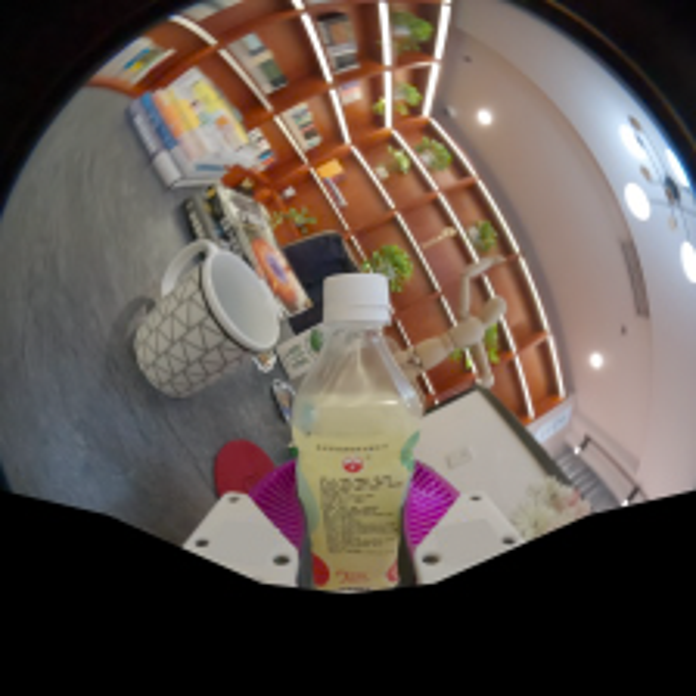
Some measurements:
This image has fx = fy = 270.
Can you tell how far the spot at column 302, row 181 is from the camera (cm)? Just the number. 230.4
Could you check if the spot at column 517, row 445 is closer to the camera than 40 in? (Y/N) Y
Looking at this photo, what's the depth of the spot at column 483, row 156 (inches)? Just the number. 72.1
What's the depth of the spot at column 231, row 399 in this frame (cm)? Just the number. 24.8
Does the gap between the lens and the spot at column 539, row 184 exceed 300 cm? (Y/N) N
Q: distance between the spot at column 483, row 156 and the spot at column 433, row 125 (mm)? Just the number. 591
